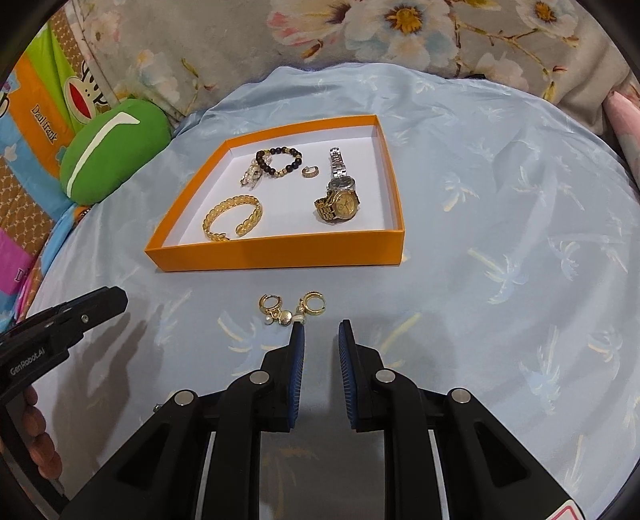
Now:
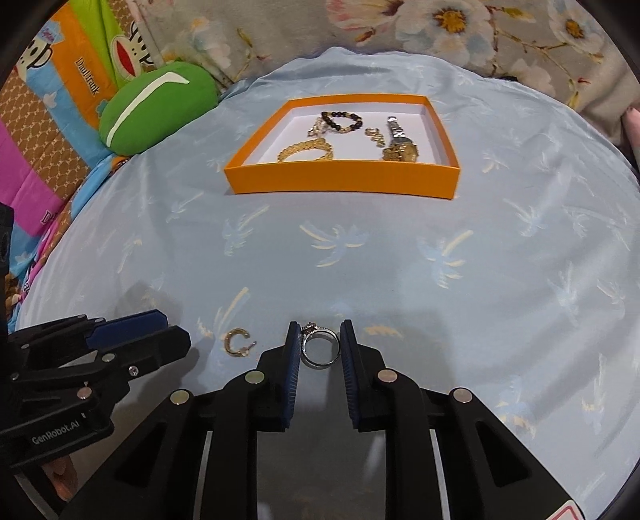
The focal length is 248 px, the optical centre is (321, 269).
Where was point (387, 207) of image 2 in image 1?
[314, 288]
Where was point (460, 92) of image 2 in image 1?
[419, 101]
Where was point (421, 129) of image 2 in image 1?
[370, 159]
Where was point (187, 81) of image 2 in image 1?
[137, 121]
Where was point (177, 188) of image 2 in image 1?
[121, 256]
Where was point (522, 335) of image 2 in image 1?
hidden
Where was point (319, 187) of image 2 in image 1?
[239, 265]
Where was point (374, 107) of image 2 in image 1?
[317, 136]
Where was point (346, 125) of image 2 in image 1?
[281, 167]
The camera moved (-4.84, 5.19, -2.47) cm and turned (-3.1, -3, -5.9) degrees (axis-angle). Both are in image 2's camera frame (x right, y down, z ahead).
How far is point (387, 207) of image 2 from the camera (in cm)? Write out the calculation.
Same point in image 1: (314, 288)
Lens distortion: small
Without the rotation = (314, 288) rotated by (3.1, 3, 5.9) degrees = (326, 274)
Parallax in y = 274 - 207 = 67 px
Pixels from centre = 274 - 269 = 5 px
Depth = (focal length * move down - pixels from centre * move ahead) / parallax = (248 * 5.19 - 5 * (-2.47)) / 67 = (1287.12 - (-12.35)) / 67 = 1299.47 / 67 = 19.4 cm
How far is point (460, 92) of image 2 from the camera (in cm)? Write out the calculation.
Same point in image 1: (419, 101)
Lens distortion: too large to triangulate
Depth ≈ 29.0 cm
